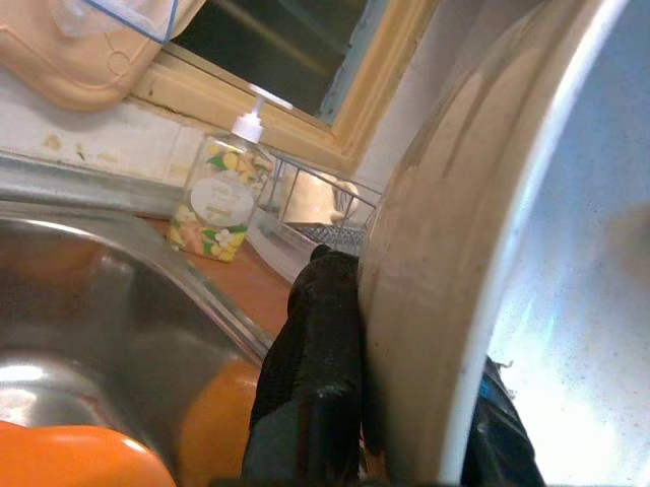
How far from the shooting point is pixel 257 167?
42.6 cm

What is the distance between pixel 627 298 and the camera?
13.1 cm

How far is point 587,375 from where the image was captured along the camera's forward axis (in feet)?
0.433

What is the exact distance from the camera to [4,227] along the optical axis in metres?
0.317

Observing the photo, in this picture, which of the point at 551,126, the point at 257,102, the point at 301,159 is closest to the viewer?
the point at 551,126

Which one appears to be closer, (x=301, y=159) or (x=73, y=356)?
(x=73, y=356)

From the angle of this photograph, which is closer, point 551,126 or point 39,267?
point 551,126

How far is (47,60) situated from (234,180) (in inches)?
7.30

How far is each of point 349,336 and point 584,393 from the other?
11.0 centimetres

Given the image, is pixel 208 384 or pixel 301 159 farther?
pixel 301 159

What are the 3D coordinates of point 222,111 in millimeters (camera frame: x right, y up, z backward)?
(-137, 174, -531)

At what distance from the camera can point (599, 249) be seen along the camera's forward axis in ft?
0.414

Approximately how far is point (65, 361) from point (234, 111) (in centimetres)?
35.3

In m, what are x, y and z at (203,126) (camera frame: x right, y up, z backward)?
(-0.158, 0.150, -0.517)

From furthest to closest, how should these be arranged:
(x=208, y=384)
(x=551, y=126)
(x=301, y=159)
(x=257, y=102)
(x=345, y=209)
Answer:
1. (x=301, y=159)
2. (x=345, y=209)
3. (x=257, y=102)
4. (x=208, y=384)
5. (x=551, y=126)

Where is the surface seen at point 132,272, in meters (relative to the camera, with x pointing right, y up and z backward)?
(-0.174, -0.024, -0.363)

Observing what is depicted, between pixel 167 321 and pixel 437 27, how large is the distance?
2.410 feet

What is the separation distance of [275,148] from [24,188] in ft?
1.151

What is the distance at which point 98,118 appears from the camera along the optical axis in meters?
0.417

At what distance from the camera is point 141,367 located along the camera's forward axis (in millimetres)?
362

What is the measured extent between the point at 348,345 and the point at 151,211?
17.77 inches

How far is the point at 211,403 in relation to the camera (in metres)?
0.324

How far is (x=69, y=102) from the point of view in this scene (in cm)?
37.7
